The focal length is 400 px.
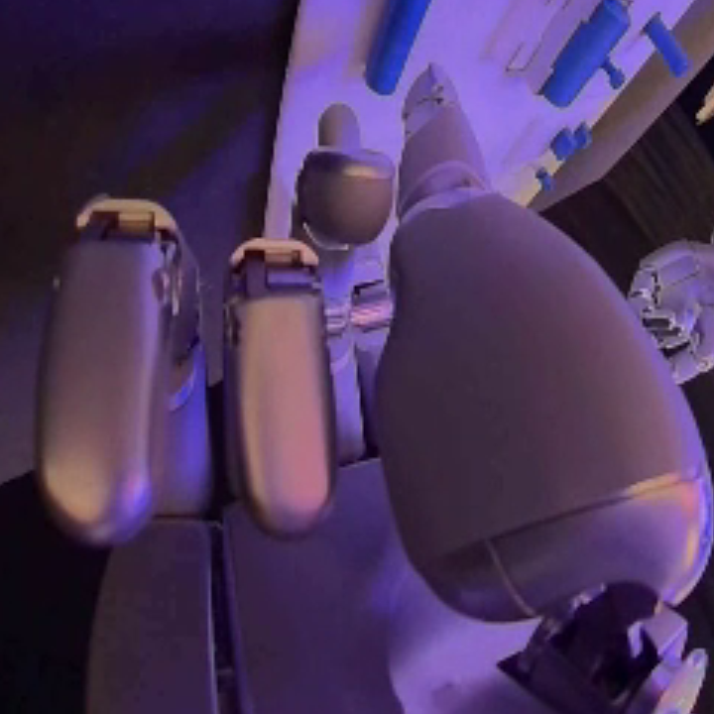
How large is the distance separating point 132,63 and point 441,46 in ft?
0.41

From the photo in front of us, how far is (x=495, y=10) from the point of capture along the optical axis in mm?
139

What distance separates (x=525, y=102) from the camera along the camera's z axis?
228 mm

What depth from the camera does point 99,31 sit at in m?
0.08

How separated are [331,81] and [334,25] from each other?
2.3 centimetres

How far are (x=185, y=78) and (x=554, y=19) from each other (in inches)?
6.46

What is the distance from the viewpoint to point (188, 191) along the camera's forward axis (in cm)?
15.7

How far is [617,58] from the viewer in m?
0.22

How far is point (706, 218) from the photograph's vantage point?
153.2 cm

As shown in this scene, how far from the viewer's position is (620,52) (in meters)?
0.22

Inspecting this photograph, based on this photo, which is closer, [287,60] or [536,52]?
[287,60]

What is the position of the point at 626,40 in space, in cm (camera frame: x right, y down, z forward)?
(19.8, -17.9, 20.6)

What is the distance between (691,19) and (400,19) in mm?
405

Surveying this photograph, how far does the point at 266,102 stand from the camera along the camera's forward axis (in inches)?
5.38

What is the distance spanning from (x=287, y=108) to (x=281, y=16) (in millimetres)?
34

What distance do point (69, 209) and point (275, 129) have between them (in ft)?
0.28

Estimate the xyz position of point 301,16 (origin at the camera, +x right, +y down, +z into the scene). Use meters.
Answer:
(-0.021, -0.084, 0.106)

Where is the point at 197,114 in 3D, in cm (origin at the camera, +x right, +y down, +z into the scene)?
(-5.9, -6.5, 12.6)

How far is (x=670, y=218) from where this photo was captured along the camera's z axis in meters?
1.41
